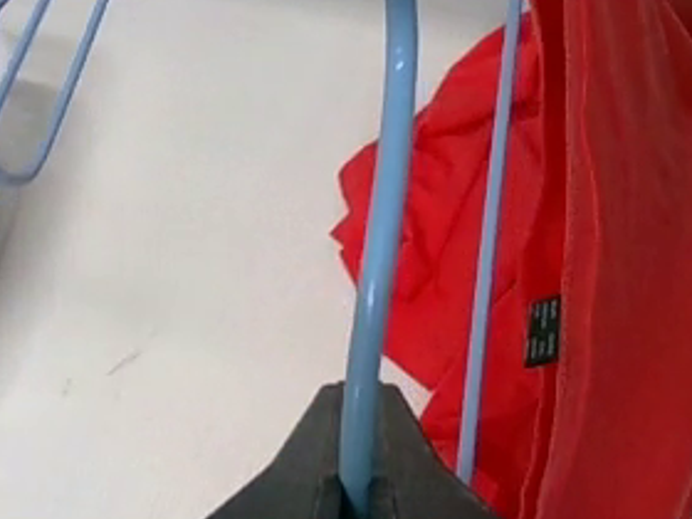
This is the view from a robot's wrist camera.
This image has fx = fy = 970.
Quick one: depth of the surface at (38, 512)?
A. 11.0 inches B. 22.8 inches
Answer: B
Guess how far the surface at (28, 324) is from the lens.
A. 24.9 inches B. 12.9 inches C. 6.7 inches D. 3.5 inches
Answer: A
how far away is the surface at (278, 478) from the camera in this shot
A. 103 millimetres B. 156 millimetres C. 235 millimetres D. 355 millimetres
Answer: A
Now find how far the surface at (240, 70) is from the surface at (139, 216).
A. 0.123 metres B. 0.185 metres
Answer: A
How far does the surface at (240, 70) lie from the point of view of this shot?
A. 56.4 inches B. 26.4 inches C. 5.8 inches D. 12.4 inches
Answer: B
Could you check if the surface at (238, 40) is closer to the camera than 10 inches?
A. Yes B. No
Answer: B
